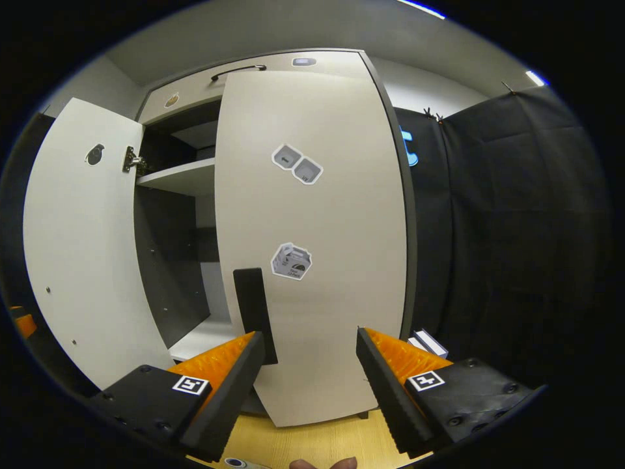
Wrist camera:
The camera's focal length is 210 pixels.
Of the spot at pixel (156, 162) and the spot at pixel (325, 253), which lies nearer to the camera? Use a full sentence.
Weighing the spot at pixel (156, 162) against the spot at pixel (325, 253) for camera distance, the nearer is the spot at pixel (325, 253).
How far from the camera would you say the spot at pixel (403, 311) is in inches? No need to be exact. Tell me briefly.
The depth of the spot at pixel (403, 311) is 12 in.
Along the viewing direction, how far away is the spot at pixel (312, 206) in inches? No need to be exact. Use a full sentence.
Measured from the camera, the spot at pixel (312, 206) is 11 in away.
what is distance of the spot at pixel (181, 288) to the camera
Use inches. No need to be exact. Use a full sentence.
The spot at pixel (181, 288) is at a depth of 18 in.
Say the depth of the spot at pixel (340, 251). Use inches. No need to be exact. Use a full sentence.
From where the picture was taken, the spot at pixel (340, 251) is about 11 in away.
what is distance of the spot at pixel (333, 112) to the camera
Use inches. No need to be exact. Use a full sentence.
The estimated depth of the spot at pixel (333, 112) from the camera is 11 in.
